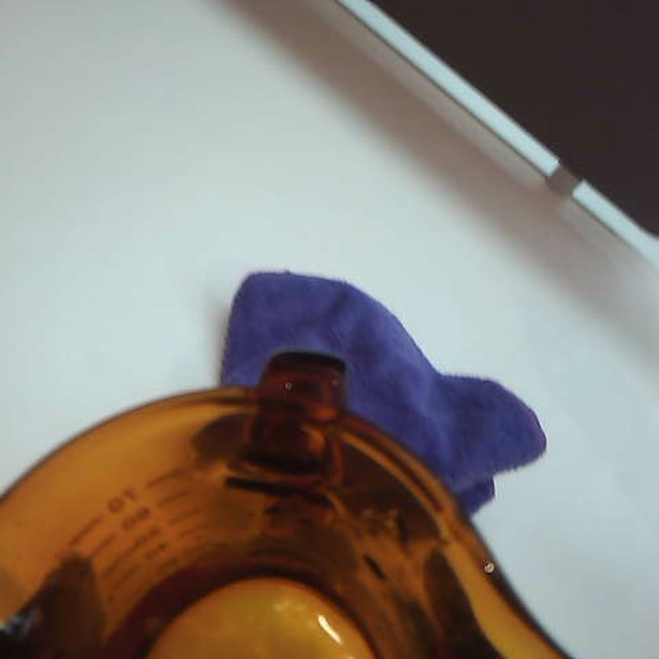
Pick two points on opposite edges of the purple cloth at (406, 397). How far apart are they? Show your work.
Real size ≈ 15.0 cm
Endpoints: (232, 305), (528, 461)
Size in pixels = √((528 - 232)² + (461 - 305)²) = 335 px
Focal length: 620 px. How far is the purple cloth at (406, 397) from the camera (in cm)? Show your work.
Distance from the camera = focal length · real size / size in pixels = 620 · 15.0 / 335 = 27.8 cm
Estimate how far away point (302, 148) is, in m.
0.410
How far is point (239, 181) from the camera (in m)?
0.370
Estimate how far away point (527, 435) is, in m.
0.268
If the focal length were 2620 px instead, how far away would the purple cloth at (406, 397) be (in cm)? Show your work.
Distance from the camera = focal length · real size / size in pixels = 2620 · 15.0 / 335 = 117.3 cm
